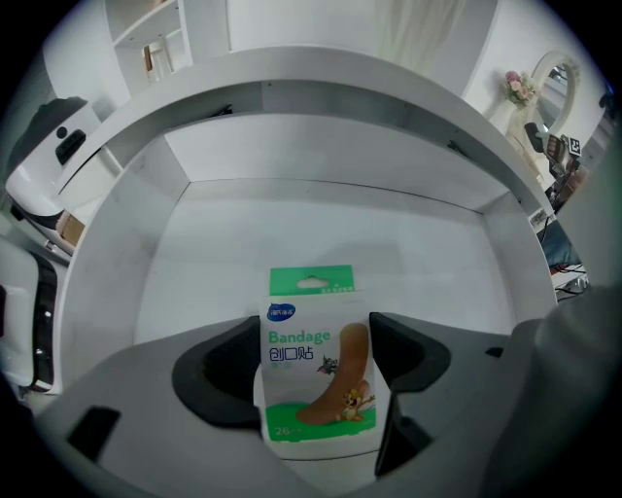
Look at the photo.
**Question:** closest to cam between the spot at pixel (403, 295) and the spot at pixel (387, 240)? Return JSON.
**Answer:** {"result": "spot at pixel (403, 295)"}

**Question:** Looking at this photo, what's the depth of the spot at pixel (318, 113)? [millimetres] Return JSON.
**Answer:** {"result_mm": 114}

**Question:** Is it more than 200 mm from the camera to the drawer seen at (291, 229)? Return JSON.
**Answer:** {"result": false}

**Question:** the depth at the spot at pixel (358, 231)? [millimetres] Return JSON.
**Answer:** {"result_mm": 153}

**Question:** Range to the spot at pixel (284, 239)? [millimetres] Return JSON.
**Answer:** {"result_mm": 143}

